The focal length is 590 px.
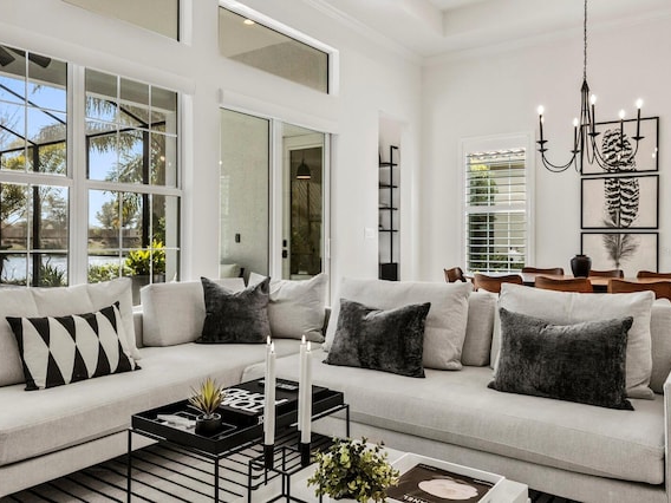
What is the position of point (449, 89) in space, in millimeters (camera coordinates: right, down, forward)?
(1370, -1953, 7052)

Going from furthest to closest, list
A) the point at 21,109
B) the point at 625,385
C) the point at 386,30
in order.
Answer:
the point at 386,30 > the point at 21,109 > the point at 625,385

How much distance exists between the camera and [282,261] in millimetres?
5479

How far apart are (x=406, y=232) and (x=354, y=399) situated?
4.52m

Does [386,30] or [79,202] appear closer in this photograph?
[79,202]

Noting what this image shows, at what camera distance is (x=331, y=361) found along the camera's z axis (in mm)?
3186

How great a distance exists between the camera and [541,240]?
21.1ft

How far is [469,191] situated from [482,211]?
11.6 inches

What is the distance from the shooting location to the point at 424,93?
23.8 ft

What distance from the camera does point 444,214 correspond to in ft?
23.2

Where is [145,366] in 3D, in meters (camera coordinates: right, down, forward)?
(-1.02, 0.62, 3.12)

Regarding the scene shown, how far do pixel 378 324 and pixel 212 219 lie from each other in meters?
2.03

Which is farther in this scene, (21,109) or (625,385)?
(21,109)

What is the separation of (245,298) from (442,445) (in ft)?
5.87

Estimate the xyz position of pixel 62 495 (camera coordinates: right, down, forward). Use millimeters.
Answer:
(-1177, 1050, 2505)

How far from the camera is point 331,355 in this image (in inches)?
126

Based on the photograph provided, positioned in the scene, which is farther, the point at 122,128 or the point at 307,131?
the point at 307,131

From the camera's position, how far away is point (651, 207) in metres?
5.73

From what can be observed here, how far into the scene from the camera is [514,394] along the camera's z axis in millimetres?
2598

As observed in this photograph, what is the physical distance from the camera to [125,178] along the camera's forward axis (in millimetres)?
4096

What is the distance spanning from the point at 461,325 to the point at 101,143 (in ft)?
8.66

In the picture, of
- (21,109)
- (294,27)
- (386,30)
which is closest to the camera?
(21,109)

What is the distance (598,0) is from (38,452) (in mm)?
5775
